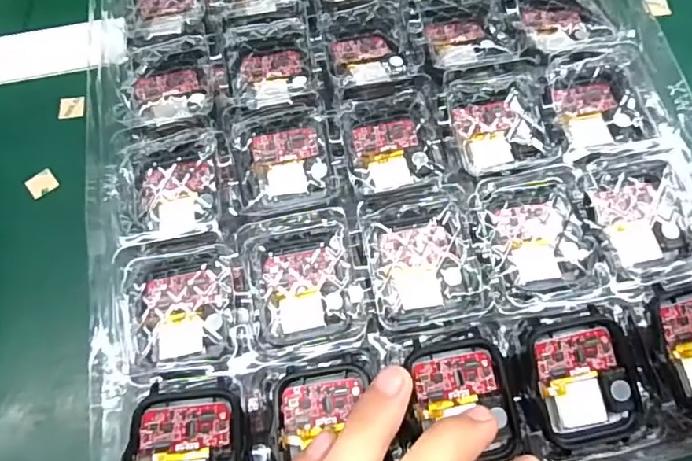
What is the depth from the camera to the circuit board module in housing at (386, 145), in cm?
24.0
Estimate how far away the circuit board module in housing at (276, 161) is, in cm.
23.8
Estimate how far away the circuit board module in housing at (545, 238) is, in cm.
22.1
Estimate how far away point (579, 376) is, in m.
0.188
